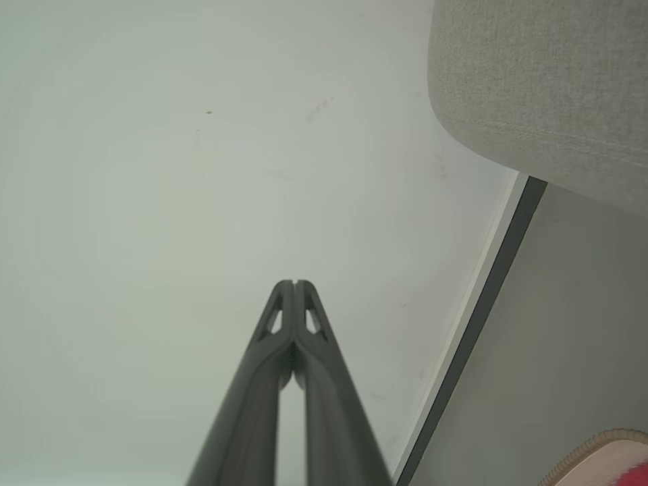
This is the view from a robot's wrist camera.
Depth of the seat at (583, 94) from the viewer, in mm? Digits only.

189

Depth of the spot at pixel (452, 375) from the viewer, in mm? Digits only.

780

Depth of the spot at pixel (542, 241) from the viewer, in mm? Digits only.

628

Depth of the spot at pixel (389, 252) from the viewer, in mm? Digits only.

634

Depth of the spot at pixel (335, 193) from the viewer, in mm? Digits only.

575

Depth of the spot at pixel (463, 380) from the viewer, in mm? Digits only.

796

